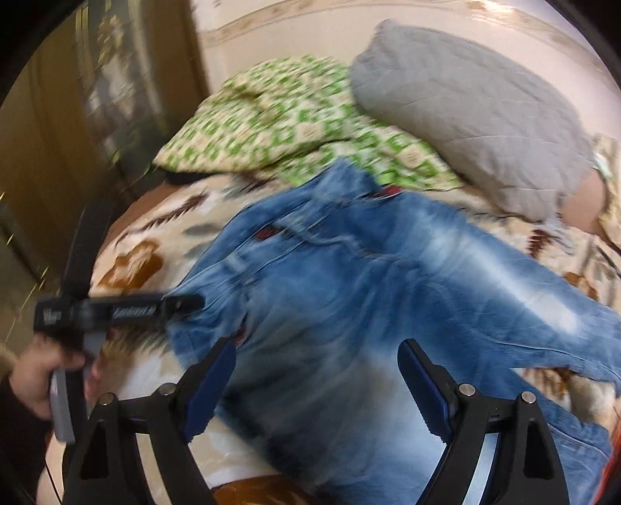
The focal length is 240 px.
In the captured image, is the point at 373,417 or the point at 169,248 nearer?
the point at 373,417

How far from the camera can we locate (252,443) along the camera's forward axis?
15.0 cm

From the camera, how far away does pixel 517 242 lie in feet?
0.889

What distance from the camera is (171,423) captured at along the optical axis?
2.07 inches

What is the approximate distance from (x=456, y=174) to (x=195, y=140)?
1.844ft

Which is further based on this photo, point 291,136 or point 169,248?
point 291,136

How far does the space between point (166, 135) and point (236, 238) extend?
0.888 m

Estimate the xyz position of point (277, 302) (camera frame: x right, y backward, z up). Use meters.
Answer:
(-0.034, -0.218, -0.026)

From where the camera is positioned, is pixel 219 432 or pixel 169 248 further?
pixel 169 248

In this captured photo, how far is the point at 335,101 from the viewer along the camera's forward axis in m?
0.385

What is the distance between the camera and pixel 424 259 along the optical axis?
237 millimetres

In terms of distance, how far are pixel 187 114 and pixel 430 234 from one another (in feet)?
3.605

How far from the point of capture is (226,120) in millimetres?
428

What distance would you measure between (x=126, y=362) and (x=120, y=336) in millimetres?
44

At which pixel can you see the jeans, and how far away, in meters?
(368, 303), 0.203 meters

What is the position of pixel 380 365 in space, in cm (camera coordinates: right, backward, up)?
(5.2, -17.3, -7.2)

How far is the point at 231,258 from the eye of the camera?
254 millimetres

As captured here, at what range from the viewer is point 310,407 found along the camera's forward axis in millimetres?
159

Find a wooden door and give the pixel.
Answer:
(58, 155)
